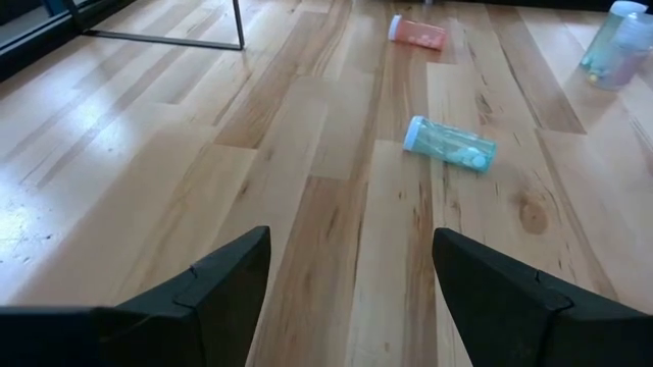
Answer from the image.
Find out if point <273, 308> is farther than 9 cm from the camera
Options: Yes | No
Yes

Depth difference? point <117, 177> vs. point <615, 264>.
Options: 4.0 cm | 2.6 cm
4.0 cm

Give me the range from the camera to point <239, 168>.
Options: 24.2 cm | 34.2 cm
24.2 cm

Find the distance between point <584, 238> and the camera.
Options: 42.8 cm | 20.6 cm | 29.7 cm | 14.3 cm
20.6 cm

